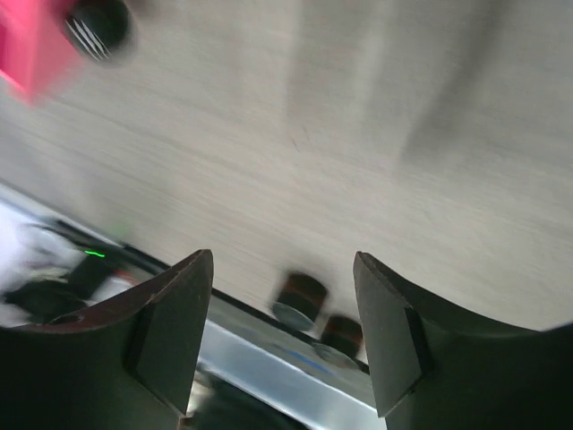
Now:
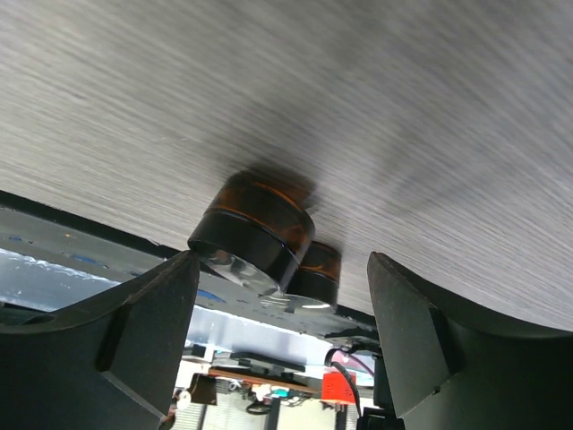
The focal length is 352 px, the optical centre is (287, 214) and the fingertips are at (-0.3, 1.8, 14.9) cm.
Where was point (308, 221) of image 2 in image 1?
[327, 293]
